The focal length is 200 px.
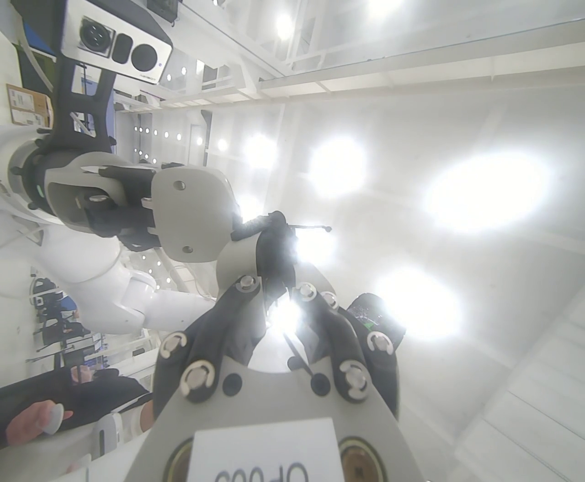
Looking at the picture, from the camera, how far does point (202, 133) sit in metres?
6.033

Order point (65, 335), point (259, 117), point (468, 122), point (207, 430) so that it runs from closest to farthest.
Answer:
point (207, 430), point (468, 122), point (65, 335), point (259, 117)

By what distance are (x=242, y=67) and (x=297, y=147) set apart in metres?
2.081

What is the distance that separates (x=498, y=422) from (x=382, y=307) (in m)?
6.219

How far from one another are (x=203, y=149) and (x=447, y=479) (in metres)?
9.955

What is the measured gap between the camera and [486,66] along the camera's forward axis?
127.21 inches

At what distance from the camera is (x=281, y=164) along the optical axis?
204.53 inches

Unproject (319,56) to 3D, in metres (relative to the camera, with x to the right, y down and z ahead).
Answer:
(0.834, -3.986, 4.432)

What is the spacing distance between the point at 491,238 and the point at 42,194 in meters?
5.249

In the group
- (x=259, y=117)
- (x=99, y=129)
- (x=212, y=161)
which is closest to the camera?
(x=99, y=129)

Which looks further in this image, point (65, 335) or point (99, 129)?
point (65, 335)

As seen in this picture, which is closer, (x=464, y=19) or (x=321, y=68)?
(x=464, y=19)

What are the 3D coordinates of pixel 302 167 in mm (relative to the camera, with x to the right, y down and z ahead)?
(512, -1765, 4960)

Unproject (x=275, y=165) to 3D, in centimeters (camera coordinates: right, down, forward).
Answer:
(-15.5, -192.3, 527.1)

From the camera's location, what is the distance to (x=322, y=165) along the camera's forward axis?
473.1 cm

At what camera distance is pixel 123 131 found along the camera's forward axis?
6.777 meters

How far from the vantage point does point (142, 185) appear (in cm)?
11.5

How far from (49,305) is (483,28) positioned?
28.871 ft

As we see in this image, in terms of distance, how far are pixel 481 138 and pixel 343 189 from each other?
94.78 inches

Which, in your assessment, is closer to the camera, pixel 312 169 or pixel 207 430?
pixel 207 430

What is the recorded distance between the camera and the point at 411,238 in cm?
416.2

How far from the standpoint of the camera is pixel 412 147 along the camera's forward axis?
3983 mm

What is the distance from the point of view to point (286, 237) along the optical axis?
114 millimetres
